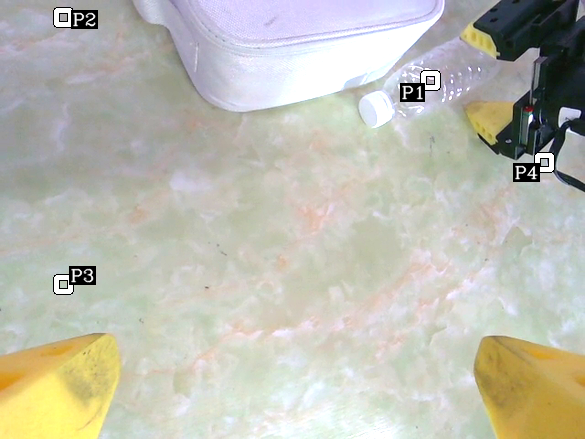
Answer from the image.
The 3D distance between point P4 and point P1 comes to 19.4 cm.
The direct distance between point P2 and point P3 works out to 22.2 cm.
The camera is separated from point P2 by 29.9 cm.
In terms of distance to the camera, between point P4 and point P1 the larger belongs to point P4.
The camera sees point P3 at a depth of 25.6 cm.
